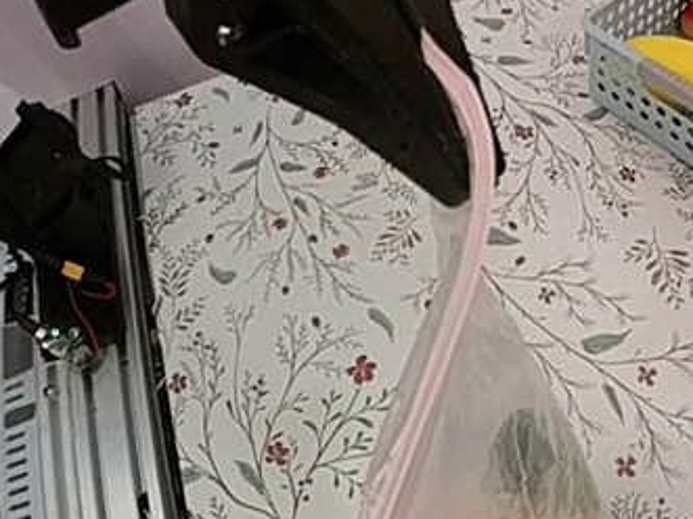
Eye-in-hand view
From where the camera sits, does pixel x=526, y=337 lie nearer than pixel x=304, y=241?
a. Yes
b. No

a

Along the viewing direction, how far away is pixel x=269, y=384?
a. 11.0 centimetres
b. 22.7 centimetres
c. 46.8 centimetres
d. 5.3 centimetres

c

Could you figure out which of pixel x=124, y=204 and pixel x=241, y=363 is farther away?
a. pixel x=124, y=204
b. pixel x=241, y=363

a

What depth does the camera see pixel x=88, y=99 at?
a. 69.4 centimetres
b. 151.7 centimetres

a

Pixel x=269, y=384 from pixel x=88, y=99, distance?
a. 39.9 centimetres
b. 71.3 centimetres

a

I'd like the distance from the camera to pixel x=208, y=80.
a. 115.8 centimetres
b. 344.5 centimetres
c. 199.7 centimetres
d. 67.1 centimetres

d

